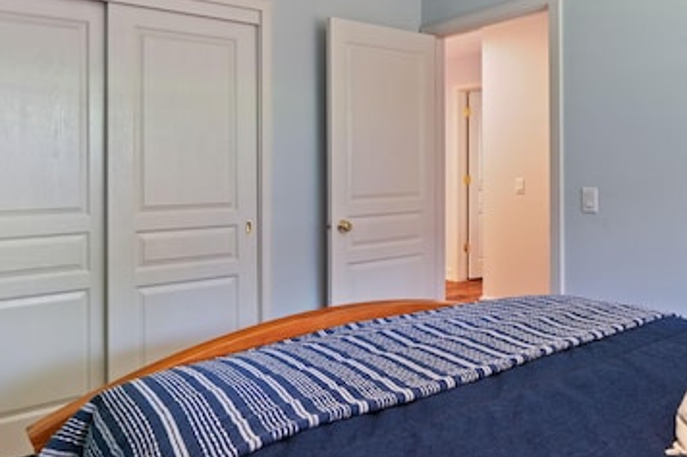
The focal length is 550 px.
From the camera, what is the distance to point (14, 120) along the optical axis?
218cm

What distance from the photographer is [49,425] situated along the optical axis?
1.40m

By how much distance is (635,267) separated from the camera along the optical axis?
8.52ft

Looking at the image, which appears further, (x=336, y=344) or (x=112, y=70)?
(x=112, y=70)

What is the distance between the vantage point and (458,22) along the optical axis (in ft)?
10.6

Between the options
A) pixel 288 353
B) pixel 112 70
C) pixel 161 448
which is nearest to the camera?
pixel 161 448

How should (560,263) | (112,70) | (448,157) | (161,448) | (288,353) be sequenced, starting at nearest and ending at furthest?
(161,448) → (288,353) → (112,70) → (560,263) → (448,157)

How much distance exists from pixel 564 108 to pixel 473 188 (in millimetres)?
3229

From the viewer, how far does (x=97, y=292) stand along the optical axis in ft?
8.11

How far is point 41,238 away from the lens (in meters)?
2.30

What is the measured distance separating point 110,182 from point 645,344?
210 centimetres

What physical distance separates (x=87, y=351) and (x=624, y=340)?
210 cm

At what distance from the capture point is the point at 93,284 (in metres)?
2.46

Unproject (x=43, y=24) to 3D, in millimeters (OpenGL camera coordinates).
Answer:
(-1289, 877, -2208)

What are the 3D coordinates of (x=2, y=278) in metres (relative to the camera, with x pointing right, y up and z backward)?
(-1.41, -0.20, -2.23)

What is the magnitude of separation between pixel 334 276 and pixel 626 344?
174cm

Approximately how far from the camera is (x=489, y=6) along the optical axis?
3045 millimetres

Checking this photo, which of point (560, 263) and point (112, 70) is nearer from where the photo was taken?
point (112, 70)

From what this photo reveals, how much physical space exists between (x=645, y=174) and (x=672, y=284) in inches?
18.9

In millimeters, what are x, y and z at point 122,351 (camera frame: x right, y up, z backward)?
(-1009, -549, -2526)

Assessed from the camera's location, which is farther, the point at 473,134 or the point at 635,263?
the point at 473,134

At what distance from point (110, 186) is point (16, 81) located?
0.58 metres

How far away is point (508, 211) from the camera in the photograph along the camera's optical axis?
448 cm
